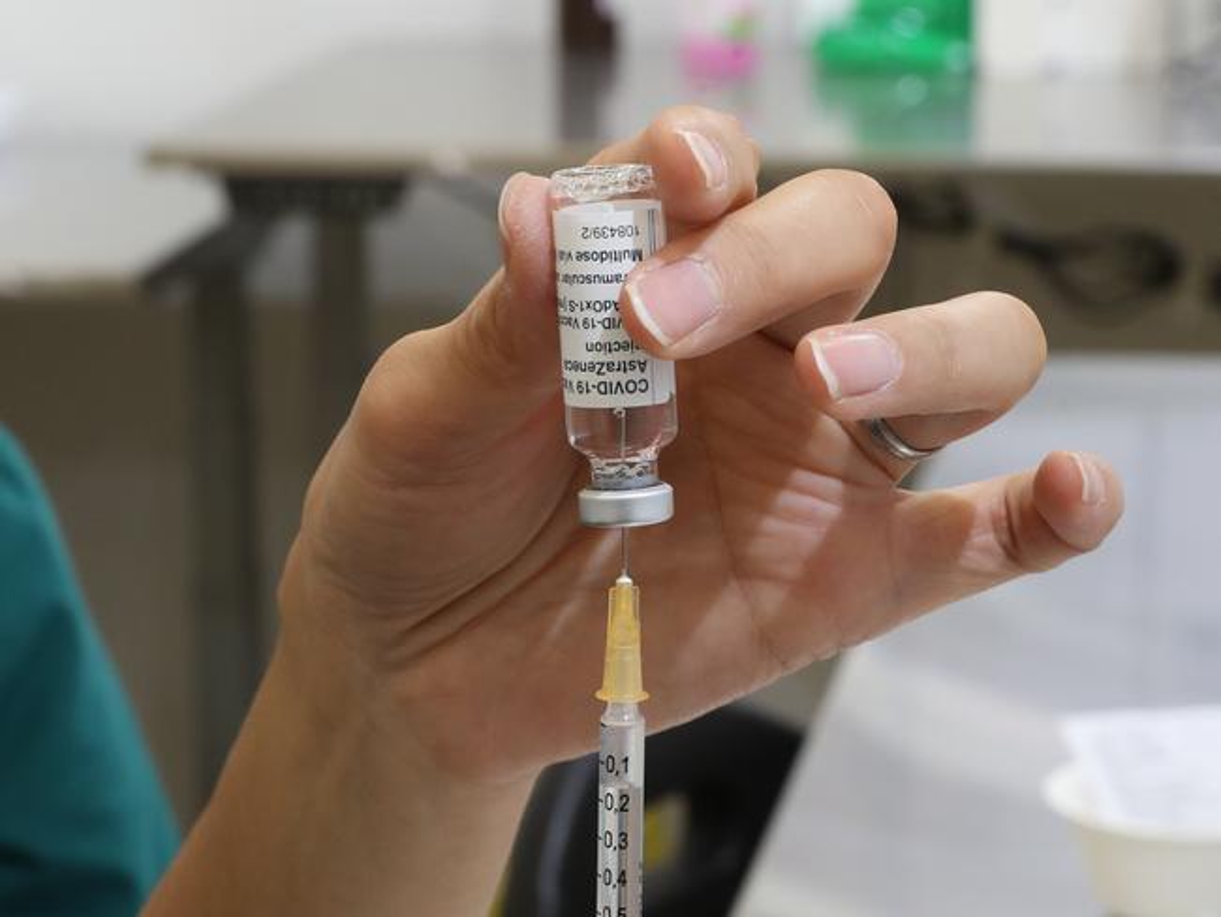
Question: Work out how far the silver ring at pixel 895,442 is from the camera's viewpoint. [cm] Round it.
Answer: 47 cm

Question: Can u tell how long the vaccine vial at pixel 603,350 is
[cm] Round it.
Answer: 5 cm

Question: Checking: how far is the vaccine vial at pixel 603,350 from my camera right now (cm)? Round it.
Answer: 41 cm

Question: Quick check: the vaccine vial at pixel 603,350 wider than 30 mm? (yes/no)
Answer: no

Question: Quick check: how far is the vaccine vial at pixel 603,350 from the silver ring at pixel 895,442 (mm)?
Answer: 80 mm

